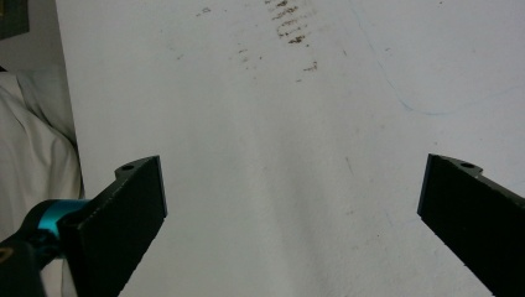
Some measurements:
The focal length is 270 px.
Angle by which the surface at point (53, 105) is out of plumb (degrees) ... 69°
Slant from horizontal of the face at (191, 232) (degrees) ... 0°
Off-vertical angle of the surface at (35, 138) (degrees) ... 57°
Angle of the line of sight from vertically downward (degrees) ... 14°
